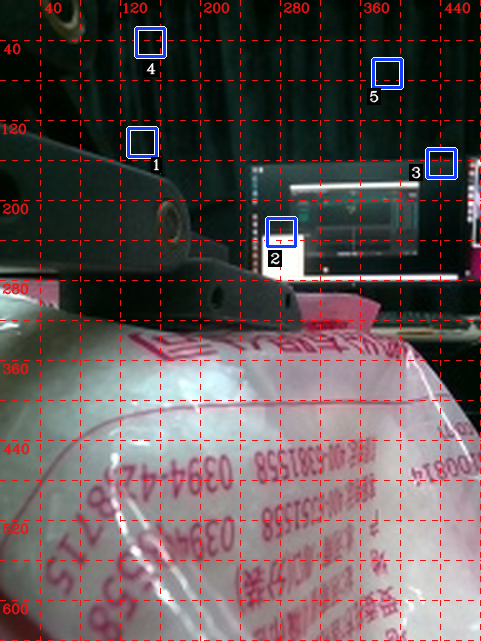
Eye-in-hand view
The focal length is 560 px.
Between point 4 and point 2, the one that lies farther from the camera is point 4.
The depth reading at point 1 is 3.2 meters.
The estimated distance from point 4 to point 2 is 1.6 meters.
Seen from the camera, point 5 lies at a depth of 2.9 meters.
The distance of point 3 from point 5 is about 0.9 meters.
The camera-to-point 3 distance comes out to 2.3 meters.
